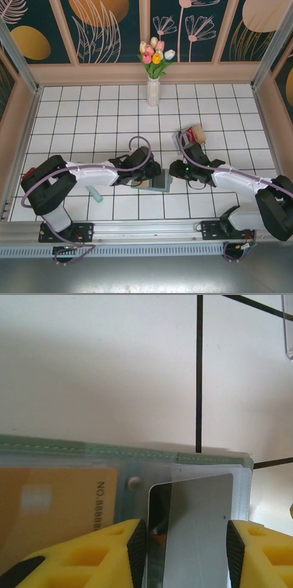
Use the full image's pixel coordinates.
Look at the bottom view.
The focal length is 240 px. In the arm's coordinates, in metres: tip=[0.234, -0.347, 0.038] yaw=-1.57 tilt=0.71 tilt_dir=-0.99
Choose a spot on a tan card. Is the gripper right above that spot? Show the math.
Tan card: pixel (50, 502)
Where the gripper would land: (156, 511)
Error right in the picture: about -0.044 m
Error up in the picture: about 0.014 m
Picture right, in the arm's axes = (cos(yaw), sin(yaw)) = (cos(-1.57), sin(-1.57)) = (0.001, -1.000)
Picture up, in the arm's axes = (-sin(yaw), cos(yaw)) = (1.000, 0.001)
Move = error right * picture right + error up * picture up = -0.044 * (0.001, -1.000) + 0.014 * (1.000, 0.001) = (0.014, 0.044) m
New position = tip + move = (0.234, -0.347) + (0.014, 0.044) = (0.248, -0.303) m
Length of the move = sqrt(0.014^2 + 0.044^2) = 0.046 m
Lined up (within 0.02 m)? 0.046 >= 0.02, so no
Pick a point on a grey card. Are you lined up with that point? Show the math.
Grey card: pixel (196, 532)
Where the gripper would land: (156, 511)
Error right in the picture: about 0.024 m
Error up in the picture: about -0.017 m
Picture right, in the arm's axes = (cos(yaw), sin(yaw)) = (cos(-1.57), sin(-1.57)) = (0.001, -1.000)
Picture up, in the arm's axes = (-sin(yaw), cos(yaw)) = (1.000, 0.001)
Move = error right * picture right + error up * picture up = 0.024 * (0.001, -1.000) + (-0.017) * (1.000, 0.001) = (-0.017, -0.024) m
New position = tip + move = (0.234, -0.347) + (-0.017, -0.024) = (0.217, -0.371) m
Length of the move = sqrt((-0.017)^2 + (-0.024)^2) = 0.029 m
Lined up (within 0.02 m)? 0.029 >= 0.02, so no
